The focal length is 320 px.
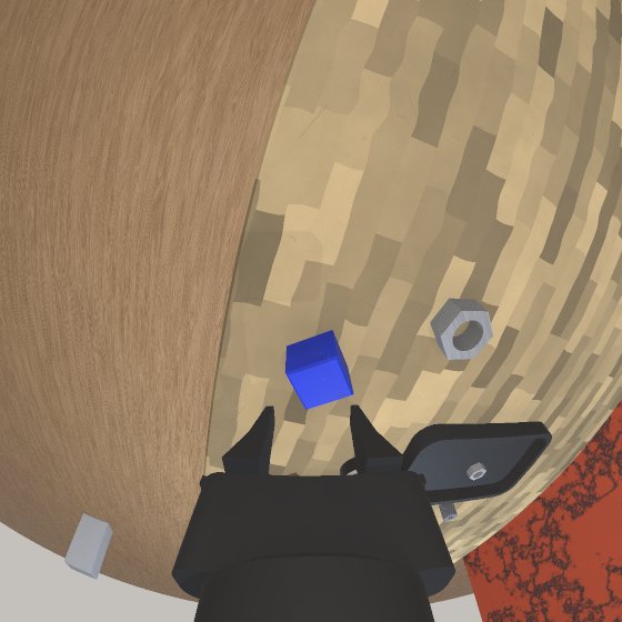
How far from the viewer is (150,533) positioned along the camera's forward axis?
1.59 meters

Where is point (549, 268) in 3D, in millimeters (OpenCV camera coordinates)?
(189, -34, 201)

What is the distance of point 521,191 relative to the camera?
0.18 meters

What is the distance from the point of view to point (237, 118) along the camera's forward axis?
0.66 m

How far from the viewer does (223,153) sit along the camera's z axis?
70.0 cm

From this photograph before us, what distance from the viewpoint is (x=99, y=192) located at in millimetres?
713

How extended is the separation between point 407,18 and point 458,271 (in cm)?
17.2

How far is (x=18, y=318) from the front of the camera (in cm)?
86.6

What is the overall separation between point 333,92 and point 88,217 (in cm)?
89.9

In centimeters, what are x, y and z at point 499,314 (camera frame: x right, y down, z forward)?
(14.7, 0.3, 21.7)

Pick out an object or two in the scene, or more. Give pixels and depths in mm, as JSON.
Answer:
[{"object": "nut", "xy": [467, 339], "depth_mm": 215}, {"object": "block", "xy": [318, 370], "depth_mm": 190}, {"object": "tray", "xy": [459, 459], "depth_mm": 291}, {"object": "gear", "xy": [448, 511], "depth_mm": 324}]

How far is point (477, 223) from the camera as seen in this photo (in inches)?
7.33

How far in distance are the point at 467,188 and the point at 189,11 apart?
87.3 centimetres

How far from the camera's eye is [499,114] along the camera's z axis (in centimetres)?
15.3

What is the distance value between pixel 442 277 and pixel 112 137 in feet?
2.91

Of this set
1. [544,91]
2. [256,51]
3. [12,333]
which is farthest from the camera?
[12,333]

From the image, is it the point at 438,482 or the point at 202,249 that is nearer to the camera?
the point at 438,482

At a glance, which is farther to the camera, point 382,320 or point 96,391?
point 96,391
